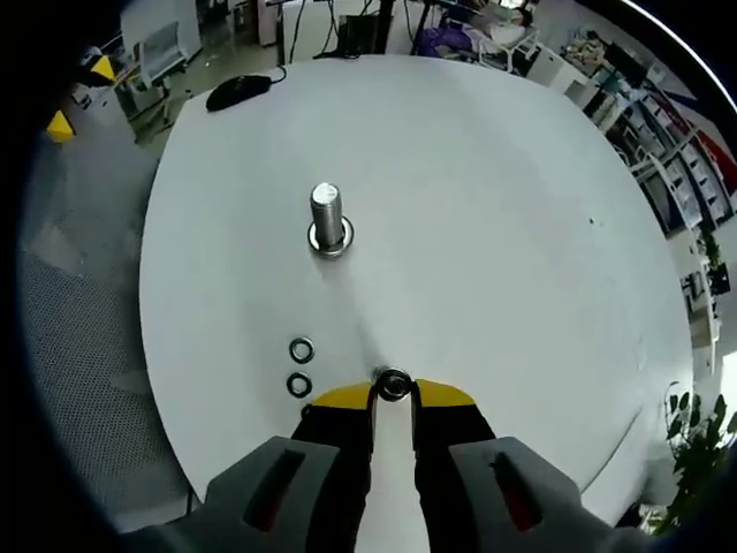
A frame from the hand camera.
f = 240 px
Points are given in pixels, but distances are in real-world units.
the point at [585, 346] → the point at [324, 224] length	297mm
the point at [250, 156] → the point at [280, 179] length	62mm
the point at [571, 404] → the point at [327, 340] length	259mm
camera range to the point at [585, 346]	199mm
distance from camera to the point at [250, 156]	222mm
